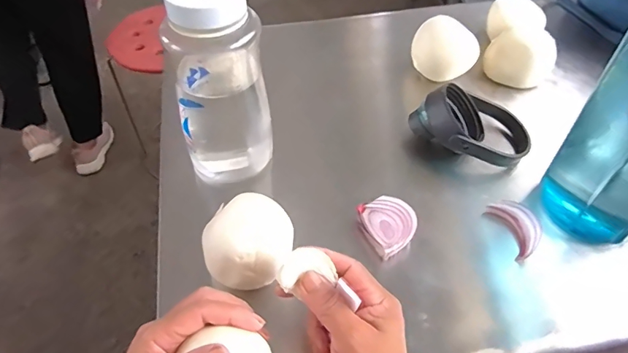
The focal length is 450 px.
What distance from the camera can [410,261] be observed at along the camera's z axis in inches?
17.49

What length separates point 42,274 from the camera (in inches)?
48.91

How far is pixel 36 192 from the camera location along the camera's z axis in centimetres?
140.0

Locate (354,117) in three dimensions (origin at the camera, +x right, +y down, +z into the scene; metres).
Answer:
(0.072, -0.105, 0.794)

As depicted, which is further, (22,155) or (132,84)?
(132,84)

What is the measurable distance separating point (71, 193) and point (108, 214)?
160 millimetres

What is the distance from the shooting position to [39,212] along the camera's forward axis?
136.2cm

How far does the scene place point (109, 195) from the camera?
4.627ft

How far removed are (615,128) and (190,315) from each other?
14.12 inches

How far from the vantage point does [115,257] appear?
4.155ft

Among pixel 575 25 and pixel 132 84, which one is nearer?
pixel 575 25

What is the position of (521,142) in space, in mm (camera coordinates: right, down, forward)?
(236, -39, 512)

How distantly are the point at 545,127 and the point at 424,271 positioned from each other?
0.283 m

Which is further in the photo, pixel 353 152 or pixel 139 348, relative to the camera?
pixel 353 152

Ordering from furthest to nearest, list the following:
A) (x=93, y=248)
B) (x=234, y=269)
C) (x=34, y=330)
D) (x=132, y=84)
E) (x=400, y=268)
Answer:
1. (x=132, y=84)
2. (x=93, y=248)
3. (x=34, y=330)
4. (x=400, y=268)
5. (x=234, y=269)

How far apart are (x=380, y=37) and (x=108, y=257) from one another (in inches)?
38.34

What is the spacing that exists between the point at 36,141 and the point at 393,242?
125.6 cm

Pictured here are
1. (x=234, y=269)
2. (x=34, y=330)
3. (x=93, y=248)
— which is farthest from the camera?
(x=93, y=248)

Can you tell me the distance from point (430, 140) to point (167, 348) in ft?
1.224

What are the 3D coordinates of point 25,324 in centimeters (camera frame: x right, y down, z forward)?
(-73.6, 38.0, 114.9)

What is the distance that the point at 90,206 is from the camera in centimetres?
139.1

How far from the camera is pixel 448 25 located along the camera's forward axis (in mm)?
572

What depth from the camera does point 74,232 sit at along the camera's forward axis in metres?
1.327
